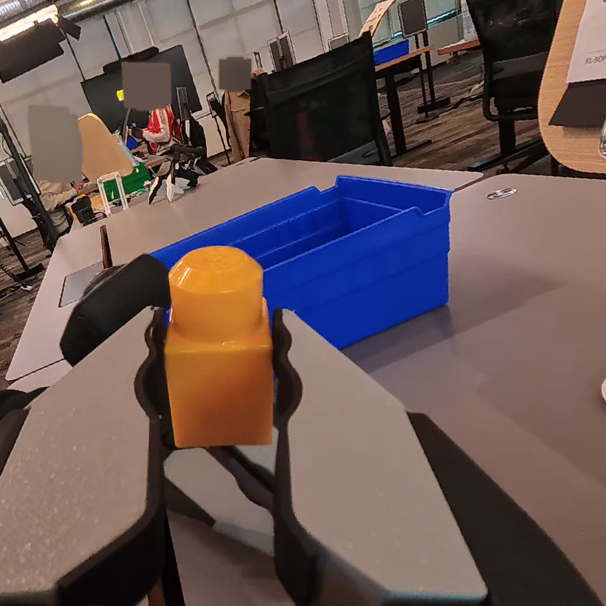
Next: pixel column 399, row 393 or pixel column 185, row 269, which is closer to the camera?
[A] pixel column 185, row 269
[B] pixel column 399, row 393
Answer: A
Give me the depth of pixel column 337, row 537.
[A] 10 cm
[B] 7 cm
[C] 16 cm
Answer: B
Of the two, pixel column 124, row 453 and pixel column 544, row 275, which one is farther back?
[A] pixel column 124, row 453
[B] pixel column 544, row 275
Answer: B
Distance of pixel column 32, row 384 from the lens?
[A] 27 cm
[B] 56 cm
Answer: B
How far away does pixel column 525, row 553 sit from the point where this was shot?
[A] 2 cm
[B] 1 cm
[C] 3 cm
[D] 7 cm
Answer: D
